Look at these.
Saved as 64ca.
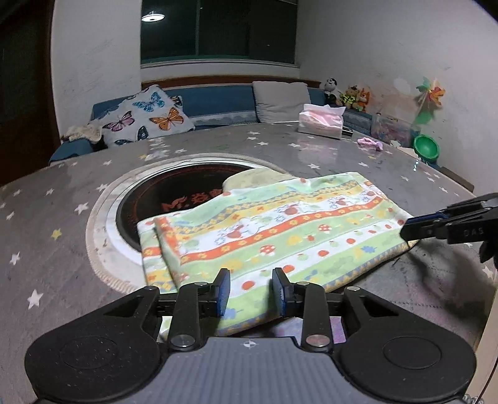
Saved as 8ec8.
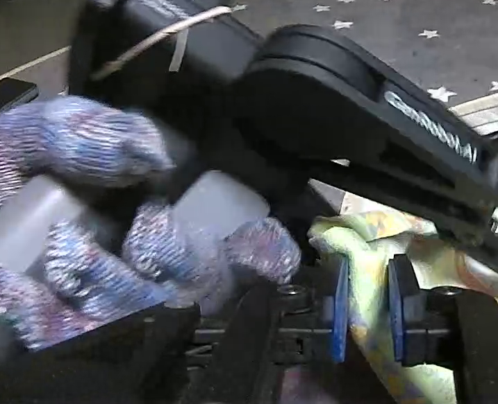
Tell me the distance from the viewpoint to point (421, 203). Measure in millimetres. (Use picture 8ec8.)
155
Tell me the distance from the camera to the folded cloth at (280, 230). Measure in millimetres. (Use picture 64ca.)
213
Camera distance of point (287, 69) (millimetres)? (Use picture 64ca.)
2513
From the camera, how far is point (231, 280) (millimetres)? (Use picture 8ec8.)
155
